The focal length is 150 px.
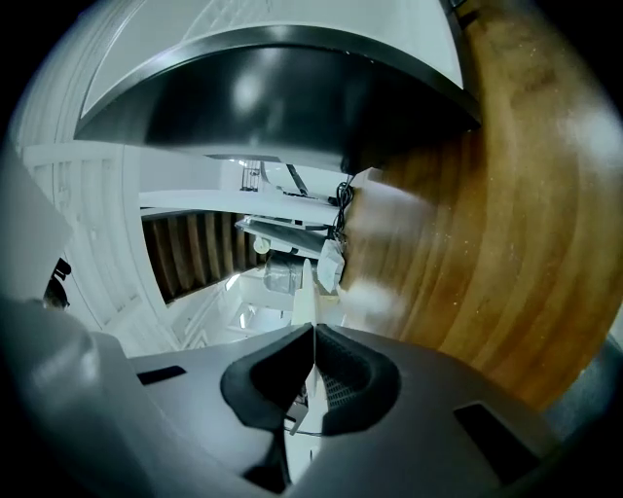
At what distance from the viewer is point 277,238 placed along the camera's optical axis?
1157 millimetres

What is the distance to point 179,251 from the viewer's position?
6.818 ft

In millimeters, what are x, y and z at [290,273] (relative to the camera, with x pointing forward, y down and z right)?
(2621, 361, -382)

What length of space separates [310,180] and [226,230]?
2246 mm

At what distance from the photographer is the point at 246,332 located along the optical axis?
3.639 m

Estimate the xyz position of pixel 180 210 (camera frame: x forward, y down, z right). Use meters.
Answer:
(1.913, -0.719, -2.172)

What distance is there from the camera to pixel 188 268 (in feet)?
7.685

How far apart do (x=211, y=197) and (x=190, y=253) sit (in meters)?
1.750

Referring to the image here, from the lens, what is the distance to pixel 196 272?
252.5 centimetres

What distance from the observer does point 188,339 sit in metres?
2.299

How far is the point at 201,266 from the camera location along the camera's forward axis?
8.154 ft

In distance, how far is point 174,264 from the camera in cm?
212.1

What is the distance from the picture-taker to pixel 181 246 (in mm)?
2106

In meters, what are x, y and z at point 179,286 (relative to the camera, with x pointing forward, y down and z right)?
(2.272, 0.636, -2.578)

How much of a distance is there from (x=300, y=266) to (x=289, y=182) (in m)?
1.543
